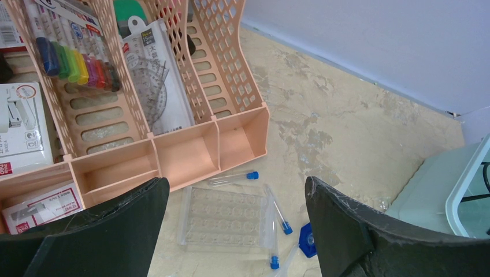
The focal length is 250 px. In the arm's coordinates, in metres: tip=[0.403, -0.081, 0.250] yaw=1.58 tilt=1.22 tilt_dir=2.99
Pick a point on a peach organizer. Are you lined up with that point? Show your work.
Peach organizer: at (186, 155)
Spot straight below the gripper: (174, 211)
Offset right in the picture ~ 0.004 m
Offset up in the picture ~ 0.074 m
Picture right, in the arm's axes = (cos(yaw), sin(yaw)) = (cos(1.58), sin(1.58)) = (-0.009, 1.000)
Picture up, in the arm's axes = (-sin(yaw), cos(yaw)) = (-1.000, -0.009)
Move = offset right * picture right + offset up * picture up = 0.004 * (-0.009, 1.000) + 0.074 * (-1.000, -0.009) = (-0.074, 0.003) m
Goal = tip + move = (0.403, -0.081) + (-0.074, 0.003) = (0.329, -0.078) m
Distance to move = sqrt((-0.074)**2 + 0.003**2) = 0.074 m
Lined up (within 0.02 m)? 0.074 >= 0.02, so no
